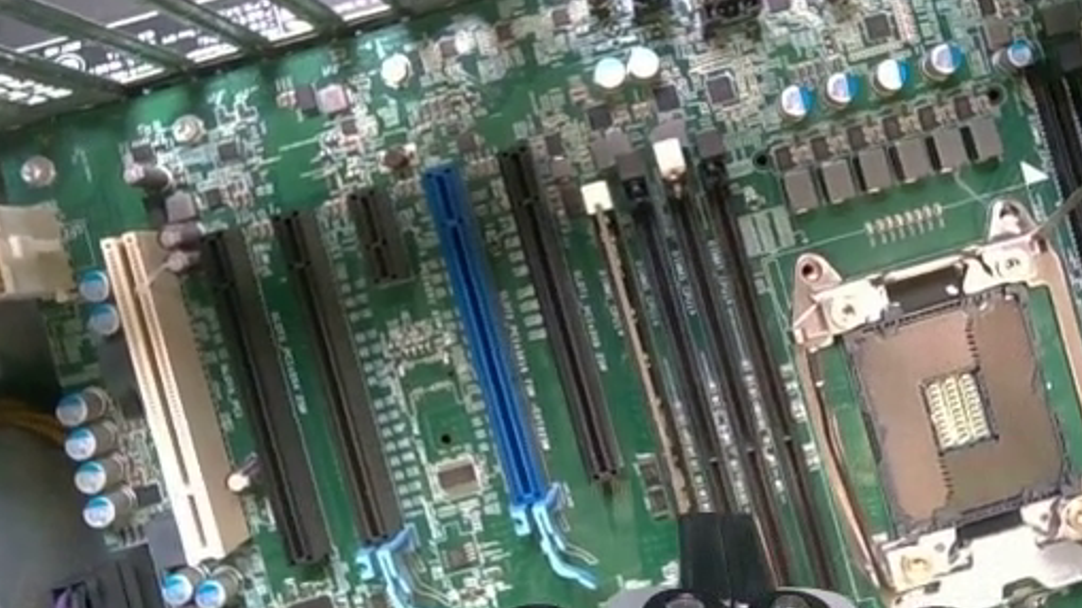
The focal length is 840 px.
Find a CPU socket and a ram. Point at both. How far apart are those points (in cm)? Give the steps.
CPU socket: pixel (961, 409), depth ≈ 22.8 cm
Ram: pixel (643, 364), depth ≈ 22.4 cm
Offset across the image ≈ 8.8 cm
Depth offset = 22.8 − 22.4 = 0.4 cm
Total distance = √(offset across the image² + depth offset²) = √(8.8² + 0.4²) = 8.8 cm
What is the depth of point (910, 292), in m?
0.227
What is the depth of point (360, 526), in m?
0.218
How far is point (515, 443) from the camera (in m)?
0.217
